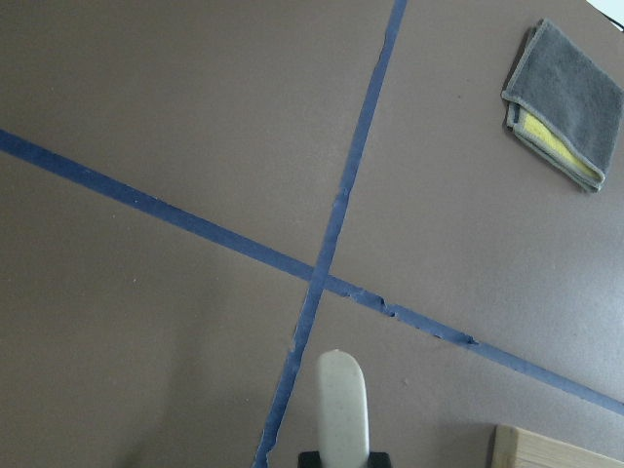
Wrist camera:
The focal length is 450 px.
Prompt: Determine the additional camera distance of point (338, 96) over point (30, 103). Use centimetres. Leave out the unit.
Response: 8.5

Prompt: distance camera point (217, 255)
Use centimetres. Leave out the unit.
Response: 25.4

Prompt: Length of the straight line joining point (497, 405) and point (338, 96), in centimetres? Leave out the unit.
Response: 24.7

Prompt: Find the depth of point (30, 240). Use centimetres. Leave out the unit.
Response: 21.6

Prompt: how far is it point (30, 103) to point (30, 240)
Use centimetres. Leave out the unit.
Response: 6.9

Prompt: How much distance lies between point (280, 61) and point (217, 255), point to point, in centimetres? Leave out the unit.
Response: 13.5

Prompt: Is point (280, 61) less than 20 centimetres from the camera?
Response: No.

Prompt: Does the gap between the lens and point (497, 405) exceed 66 centimetres?
Response: No.

